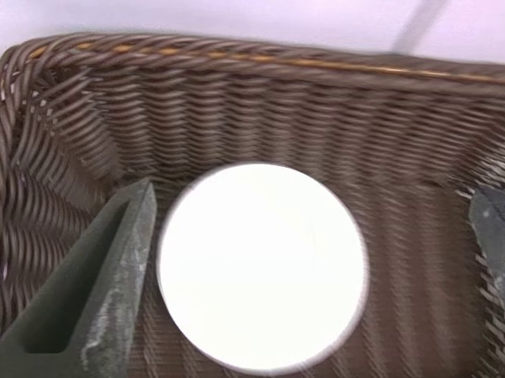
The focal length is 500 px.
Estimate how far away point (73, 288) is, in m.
0.086
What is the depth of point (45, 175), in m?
0.233
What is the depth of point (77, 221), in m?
0.265
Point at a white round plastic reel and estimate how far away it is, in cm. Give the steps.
Location: (261, 267)
Endpoints: (157, 269), (366, 269)
Apparent size = 366 - 157 = 209 px
Actual size ~ 11.0 cm
Depth = focal length * actual size / apparent size = 500 * 11.0 / 209 = 26.3 cm
